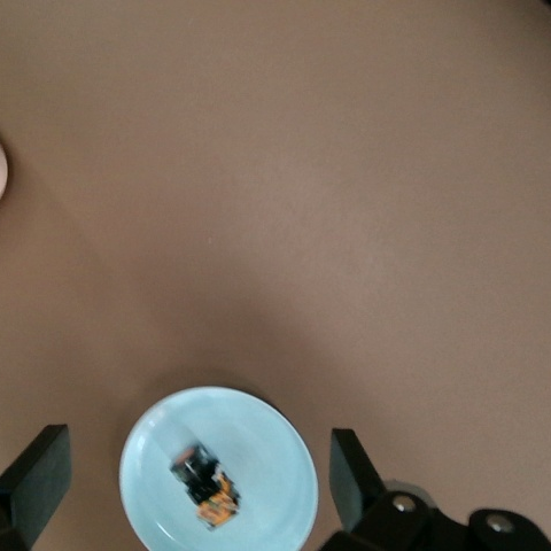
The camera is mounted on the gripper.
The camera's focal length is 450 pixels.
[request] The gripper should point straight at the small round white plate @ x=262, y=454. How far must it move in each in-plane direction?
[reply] 4.0 cm to the right; 13.4 cm down.
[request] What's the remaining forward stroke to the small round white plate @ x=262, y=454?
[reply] 23.7 cm.
